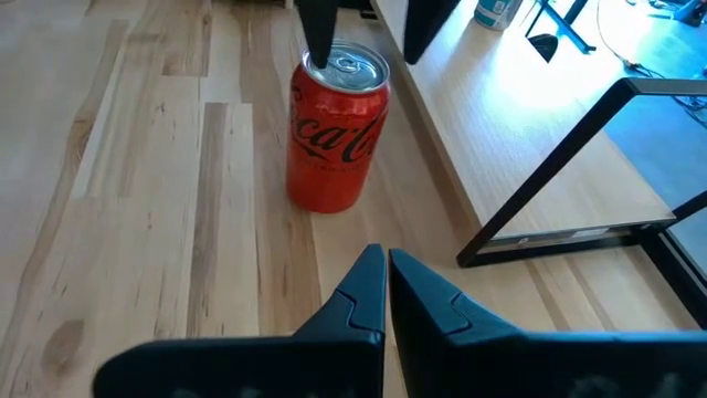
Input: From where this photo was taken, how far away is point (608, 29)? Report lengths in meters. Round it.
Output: Approximately 3.07 m.
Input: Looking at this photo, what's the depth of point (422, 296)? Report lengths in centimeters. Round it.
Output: 7 cm.
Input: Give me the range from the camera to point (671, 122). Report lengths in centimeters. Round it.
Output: Point (671, 122) sits about 225 cm away.
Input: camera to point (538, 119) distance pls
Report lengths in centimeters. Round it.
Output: Its depth is about 36 cm.
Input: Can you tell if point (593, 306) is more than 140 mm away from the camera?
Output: yes
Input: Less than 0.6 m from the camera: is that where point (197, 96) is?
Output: yes
